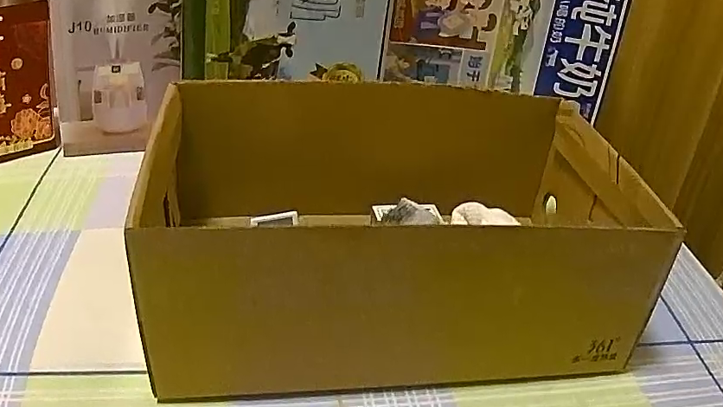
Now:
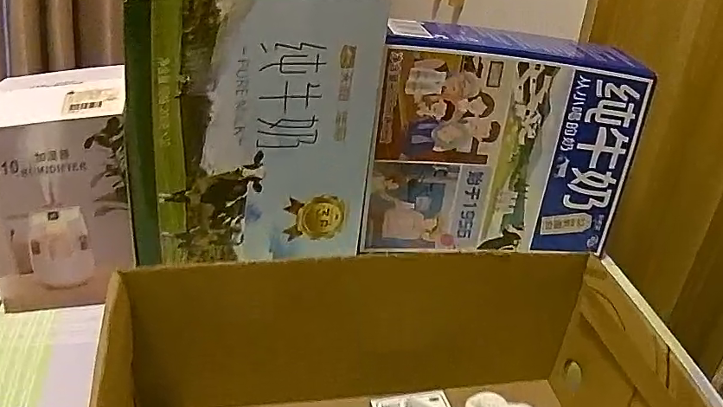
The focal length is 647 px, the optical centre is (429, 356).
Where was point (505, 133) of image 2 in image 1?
[501, 24]
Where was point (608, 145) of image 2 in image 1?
[593, 41]
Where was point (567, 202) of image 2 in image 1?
[557, 89]
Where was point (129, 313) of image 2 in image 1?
[180, 113]
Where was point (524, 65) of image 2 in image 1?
out of view
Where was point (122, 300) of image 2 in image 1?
[174, 104]
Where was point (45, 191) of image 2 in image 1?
[112, 48]
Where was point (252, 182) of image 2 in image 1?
[284, 48]
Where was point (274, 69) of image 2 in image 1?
out of view
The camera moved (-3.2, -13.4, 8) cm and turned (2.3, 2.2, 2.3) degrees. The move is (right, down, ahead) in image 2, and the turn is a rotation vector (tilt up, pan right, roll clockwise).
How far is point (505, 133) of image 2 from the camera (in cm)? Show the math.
Same point in image 1: (501, 24)
Lens distortion: too large to triangulate
Estimated depth ≈ 58.9 cm
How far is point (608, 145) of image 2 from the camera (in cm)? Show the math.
Same point in image 1: (593, 41)
Lens distortion: too large to triangulate
Estimated depth ≈ 61.9 cm
